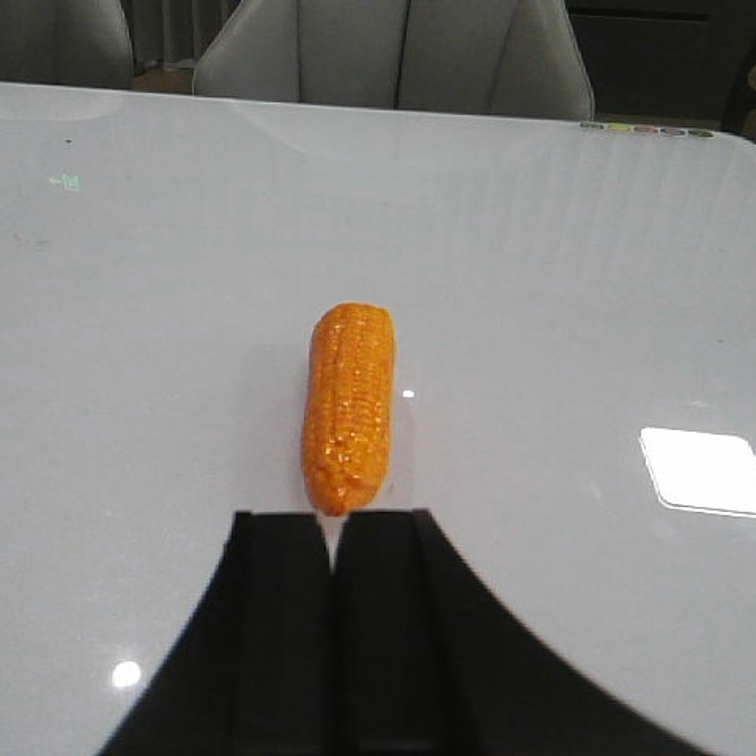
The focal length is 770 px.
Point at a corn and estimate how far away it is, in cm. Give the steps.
Pixel: (352, 353)
Opposite edges: (306, 406), (389, 411)
Size in pixels = √((389 - 306)² + (411 - 406)²) = 83 px
Physical size ≈ 3.7 cm
Distance = focal length · physical size / size in pixels = 770 · 3.7 / 83 = 34.3 cm
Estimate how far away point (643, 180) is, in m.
0.706
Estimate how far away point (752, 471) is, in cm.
37.5
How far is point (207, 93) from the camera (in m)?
0.944
